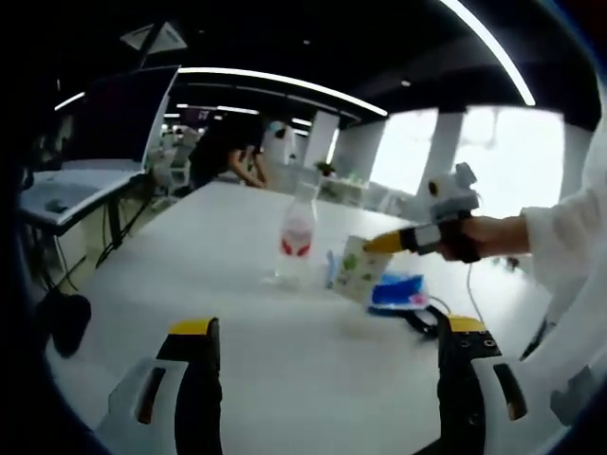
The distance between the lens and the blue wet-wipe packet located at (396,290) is thirty-six centimetres.
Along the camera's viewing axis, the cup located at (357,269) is twenty-six centimetres out.
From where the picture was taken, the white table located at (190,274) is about twenty-nine centimetres away.
